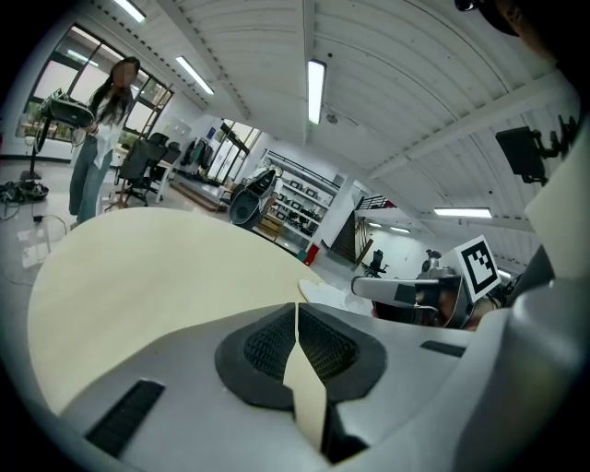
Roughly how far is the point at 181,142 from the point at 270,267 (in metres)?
5.135

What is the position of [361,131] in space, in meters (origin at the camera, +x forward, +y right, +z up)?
(1.754, 1.010, 1.618)

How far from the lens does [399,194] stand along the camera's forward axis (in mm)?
3320

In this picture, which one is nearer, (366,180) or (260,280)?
(260,280)

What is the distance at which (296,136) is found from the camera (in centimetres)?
337.9

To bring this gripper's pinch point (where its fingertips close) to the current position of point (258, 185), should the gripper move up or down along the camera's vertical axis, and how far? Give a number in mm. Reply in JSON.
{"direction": "up", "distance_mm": 713}

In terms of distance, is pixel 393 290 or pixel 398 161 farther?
pixel 398 161

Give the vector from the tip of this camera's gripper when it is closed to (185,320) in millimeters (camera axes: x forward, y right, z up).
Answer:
(82, -210, -102)

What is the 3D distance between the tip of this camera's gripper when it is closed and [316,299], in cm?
45.4

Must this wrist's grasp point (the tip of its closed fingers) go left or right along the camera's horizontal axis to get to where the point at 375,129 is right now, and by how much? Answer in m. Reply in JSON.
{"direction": "right", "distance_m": 1.314}

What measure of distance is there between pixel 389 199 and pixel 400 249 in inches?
106.13

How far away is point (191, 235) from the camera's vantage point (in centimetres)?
46.2

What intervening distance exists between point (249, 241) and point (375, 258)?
5169mm

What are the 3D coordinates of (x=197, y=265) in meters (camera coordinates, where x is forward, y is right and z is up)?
(0.348, -0.284, -0.085)

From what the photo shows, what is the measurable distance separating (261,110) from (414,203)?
15.741 ft

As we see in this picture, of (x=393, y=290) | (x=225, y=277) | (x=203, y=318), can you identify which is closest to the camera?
(x=393, y=290)

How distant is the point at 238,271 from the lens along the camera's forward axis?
17.15 inches

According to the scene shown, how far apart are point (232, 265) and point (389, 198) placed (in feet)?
14.127

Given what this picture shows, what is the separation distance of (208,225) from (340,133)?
10.033 ft

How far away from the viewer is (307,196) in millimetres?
3129

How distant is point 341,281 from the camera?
3.373 metres

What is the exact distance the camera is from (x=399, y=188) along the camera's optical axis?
306.0cm

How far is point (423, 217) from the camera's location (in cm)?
323.0

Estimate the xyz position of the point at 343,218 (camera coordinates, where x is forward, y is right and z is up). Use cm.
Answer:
(543.7, 188.1, 66.6)

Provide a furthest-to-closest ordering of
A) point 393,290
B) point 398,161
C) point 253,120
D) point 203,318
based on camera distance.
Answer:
point 253,120, point 398,161, point 203,318, point 393,290

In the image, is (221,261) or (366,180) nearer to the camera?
(221,261)

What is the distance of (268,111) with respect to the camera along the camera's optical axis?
2.729 m
